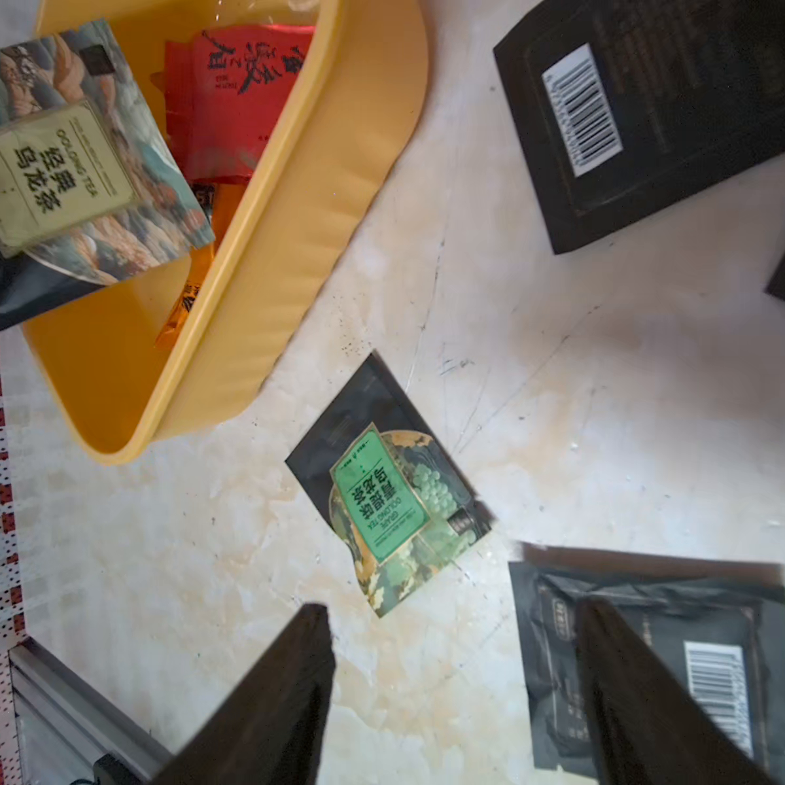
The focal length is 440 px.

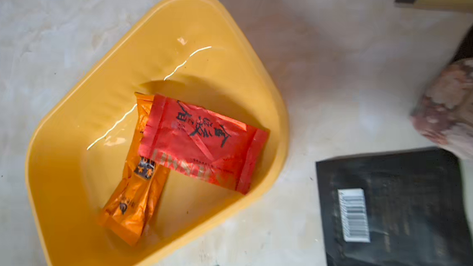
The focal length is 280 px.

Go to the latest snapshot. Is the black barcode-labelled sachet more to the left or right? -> right
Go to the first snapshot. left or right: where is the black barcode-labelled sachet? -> right
